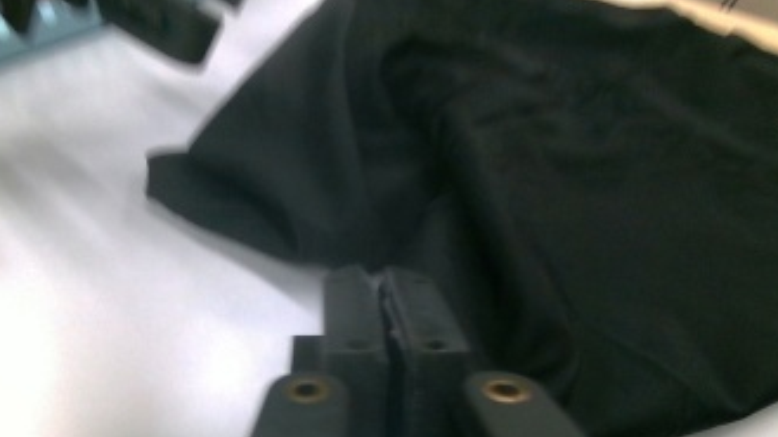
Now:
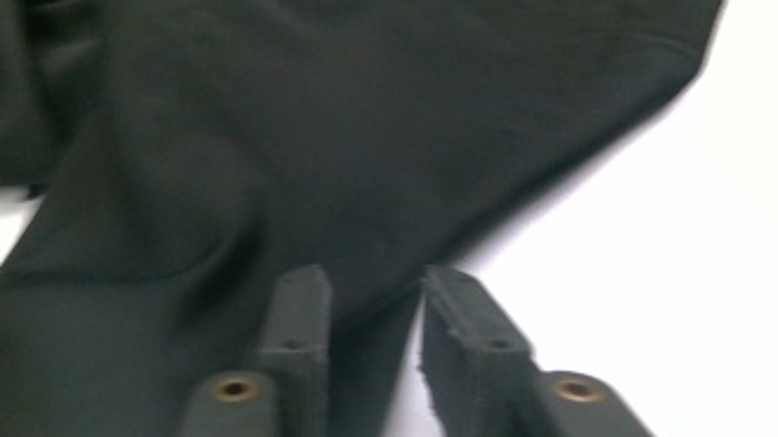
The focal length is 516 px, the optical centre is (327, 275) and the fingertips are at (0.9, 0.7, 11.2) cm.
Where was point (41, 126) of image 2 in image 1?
[376, 230]
